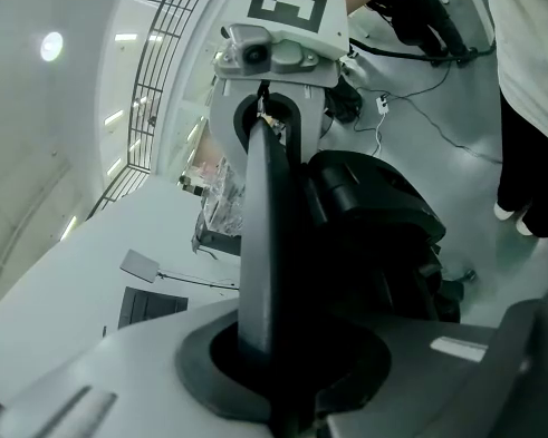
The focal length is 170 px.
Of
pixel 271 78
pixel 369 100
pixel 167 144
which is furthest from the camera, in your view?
pixel 167 144

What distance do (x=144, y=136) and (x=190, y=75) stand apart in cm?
221.5

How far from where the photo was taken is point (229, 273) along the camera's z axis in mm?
2198

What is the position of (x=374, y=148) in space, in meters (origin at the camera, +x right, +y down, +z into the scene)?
(0.868, -0.604, 1.246)

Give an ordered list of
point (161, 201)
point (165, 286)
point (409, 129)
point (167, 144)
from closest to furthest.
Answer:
point (409, 129) < point (165, 286) < point (161, 201) < point (167, 144)

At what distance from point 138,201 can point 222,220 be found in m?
1.950

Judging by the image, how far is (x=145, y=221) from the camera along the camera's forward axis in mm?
2126

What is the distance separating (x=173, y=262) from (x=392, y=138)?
104.04 inches

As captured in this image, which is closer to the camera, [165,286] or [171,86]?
[165,286]

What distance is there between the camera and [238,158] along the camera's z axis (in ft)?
0.451

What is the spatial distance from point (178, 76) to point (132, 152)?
279.5 cm

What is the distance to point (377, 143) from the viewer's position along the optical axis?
48.05 inches

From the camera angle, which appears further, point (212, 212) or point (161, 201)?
point (161, 201)

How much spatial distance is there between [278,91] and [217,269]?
7.557 feet

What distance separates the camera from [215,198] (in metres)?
1.281

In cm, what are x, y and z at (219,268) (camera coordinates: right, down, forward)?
(-73.3, 66.2, 217.7)

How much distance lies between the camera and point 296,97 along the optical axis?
127 millimetres

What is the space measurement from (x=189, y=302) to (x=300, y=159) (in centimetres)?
208.6

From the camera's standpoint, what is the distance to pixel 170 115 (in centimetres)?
323.0

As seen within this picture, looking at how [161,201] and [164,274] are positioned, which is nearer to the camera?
[164,274]

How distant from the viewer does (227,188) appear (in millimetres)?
1230

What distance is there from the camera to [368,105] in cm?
135.2

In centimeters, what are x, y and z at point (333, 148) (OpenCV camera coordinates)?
(67.7, -80.5, 176.6)
